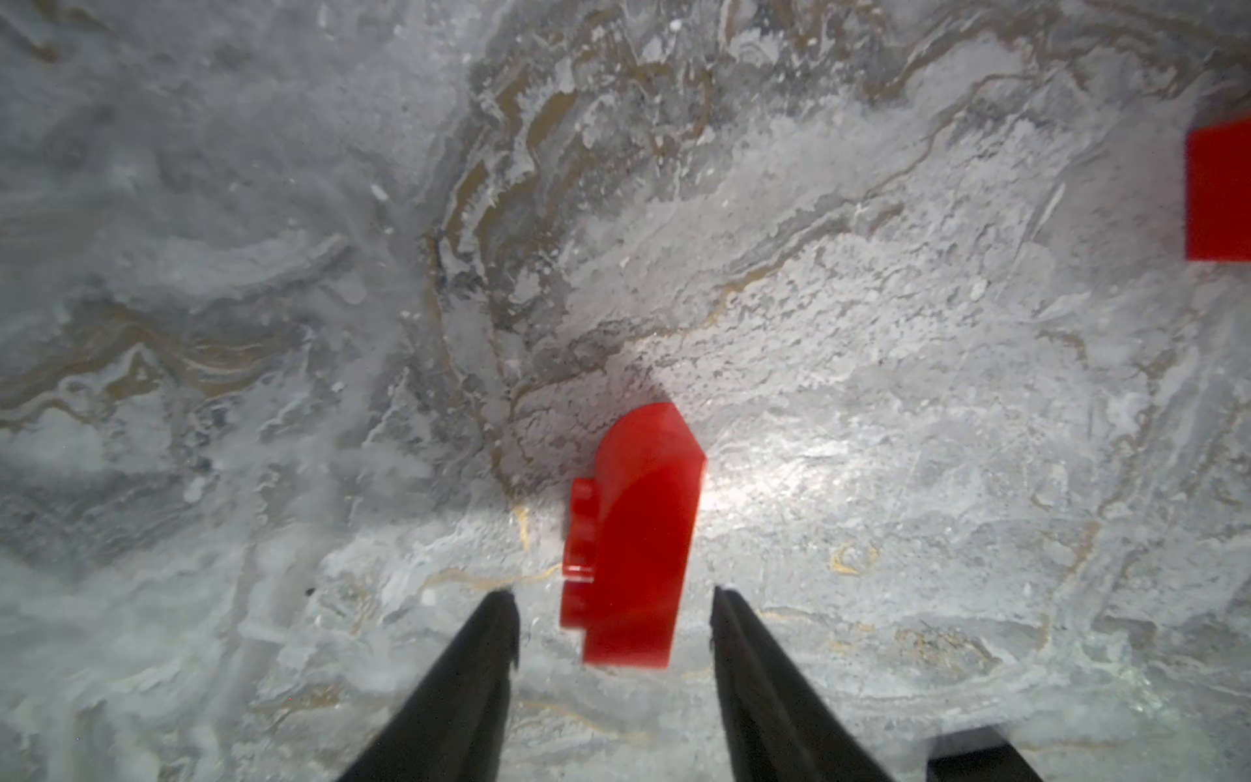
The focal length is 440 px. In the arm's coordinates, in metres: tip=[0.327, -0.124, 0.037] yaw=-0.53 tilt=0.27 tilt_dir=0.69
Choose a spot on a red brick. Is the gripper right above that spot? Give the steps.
Red brick: pixel (636, 527)
Where the gripper would land: (616, 618)
Gap right in the picture ≈ 0.003 m
Gap up in the picture ≈ 0.024 m
Picture right, in the arm's axes = (cos(yaw), sin(yaw)) = (cos(-0.53), sin(-0.53)) = (0.863, -0.506)
Picture up, in the arm's axes = (-sin(yaw), cos(yaw)) = (0.506, 0.863)
Move = gap right × picture right + gap up × picture up = 0.003 × (0.863, -0.506) + 0.024 × (0.506, 0.863) = (0.015, 0.019) m
New position = tip + move = (0.327, -0.124) + (0.015, 0.019) = (0.342, -0.105) m
Length of the move = √(0.015² + 0.019²) = 0.024 m
Lined up (within 0.02 m)? 0.024 ≥ 0.02, so no
